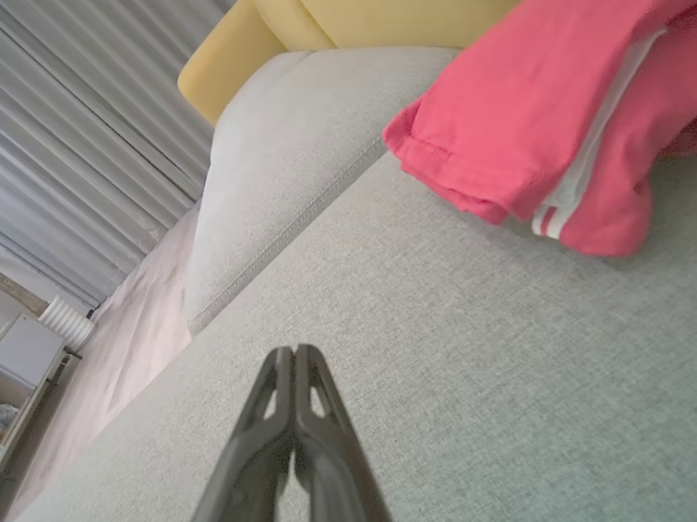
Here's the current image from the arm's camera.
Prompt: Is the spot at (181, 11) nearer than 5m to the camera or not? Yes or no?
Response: Yes.

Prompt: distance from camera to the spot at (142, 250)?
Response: Around 366.0cm.

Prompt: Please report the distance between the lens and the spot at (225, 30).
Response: Around 252.1cm.

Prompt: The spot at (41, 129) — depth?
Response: Around 318.1cm.

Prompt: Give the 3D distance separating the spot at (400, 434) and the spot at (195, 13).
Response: Around 361.2cm.

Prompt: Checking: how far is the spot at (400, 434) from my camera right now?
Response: Around 18.4cm.

